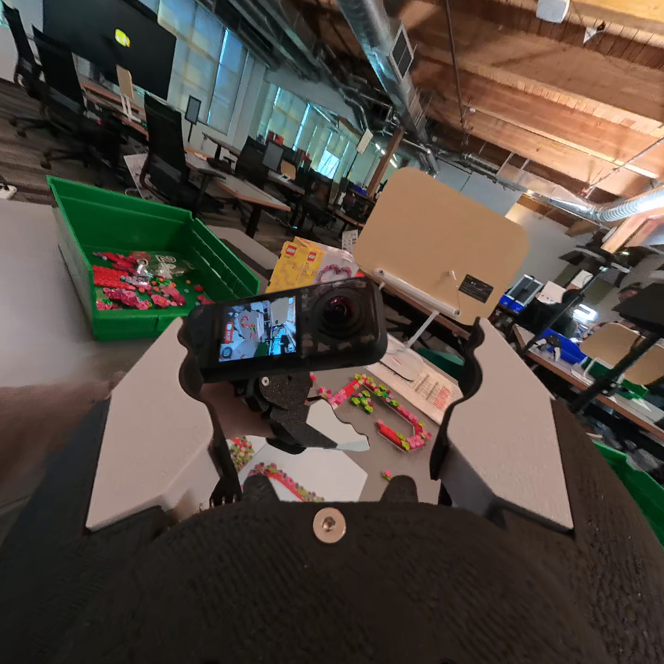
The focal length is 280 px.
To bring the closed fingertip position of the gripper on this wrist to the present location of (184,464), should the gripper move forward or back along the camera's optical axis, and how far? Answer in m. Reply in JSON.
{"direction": "back", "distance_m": 0.089}

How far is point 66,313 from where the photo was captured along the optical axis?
35.4 centimetres

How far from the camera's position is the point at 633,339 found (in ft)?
4.75

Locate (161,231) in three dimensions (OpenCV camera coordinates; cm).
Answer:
(-34.0, -20.1, 55.4)

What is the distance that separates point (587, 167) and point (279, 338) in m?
7.32

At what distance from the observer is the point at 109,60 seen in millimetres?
4216

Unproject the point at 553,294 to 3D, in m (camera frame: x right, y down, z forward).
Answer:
(2.742, -0.460, 3.443)

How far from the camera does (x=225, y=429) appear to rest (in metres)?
0.21

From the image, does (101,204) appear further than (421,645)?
Yes

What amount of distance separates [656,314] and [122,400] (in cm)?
67.9

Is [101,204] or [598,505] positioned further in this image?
[101,204]

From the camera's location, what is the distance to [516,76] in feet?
11.35

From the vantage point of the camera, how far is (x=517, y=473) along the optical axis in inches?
2.44

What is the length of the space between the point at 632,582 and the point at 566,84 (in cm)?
511.8

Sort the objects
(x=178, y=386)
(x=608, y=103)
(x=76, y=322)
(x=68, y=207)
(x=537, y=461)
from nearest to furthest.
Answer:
1. (x=537, y=461)
2. (x=178, y=386)
3. (x=76, y=322)
4. (x=68, y=207)
5. (x=608, y=103)

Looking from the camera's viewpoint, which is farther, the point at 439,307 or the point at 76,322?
the point at 439,307

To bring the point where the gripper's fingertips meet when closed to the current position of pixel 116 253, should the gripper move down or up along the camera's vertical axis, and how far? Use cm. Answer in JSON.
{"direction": "up", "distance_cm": 13.1}

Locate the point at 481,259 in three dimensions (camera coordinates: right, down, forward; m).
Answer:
(0.326, -0.157, 0.608)

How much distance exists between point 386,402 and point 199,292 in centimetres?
40.2

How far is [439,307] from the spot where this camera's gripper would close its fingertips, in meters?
0.52

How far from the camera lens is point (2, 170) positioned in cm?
220.2

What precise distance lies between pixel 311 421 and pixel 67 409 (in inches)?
6.12

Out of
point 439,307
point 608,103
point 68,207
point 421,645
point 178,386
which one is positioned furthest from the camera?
point 608,103

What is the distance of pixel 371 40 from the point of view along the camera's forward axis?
3.40 meters

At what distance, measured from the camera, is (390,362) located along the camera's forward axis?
2.094 feet

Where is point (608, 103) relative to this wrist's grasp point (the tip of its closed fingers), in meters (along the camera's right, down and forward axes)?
(3.113, -2.557, 2.987)

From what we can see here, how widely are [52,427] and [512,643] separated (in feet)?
0.77
